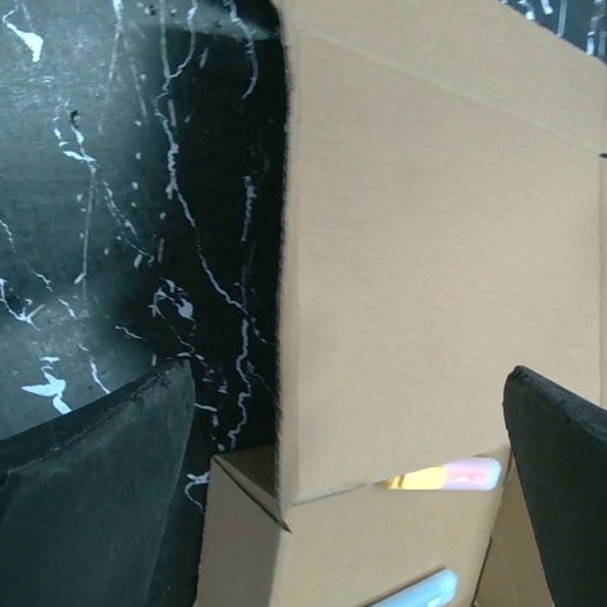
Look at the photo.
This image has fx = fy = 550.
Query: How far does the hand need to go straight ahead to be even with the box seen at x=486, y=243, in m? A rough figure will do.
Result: 0.13 meters
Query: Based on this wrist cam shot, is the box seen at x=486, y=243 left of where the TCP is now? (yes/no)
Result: no
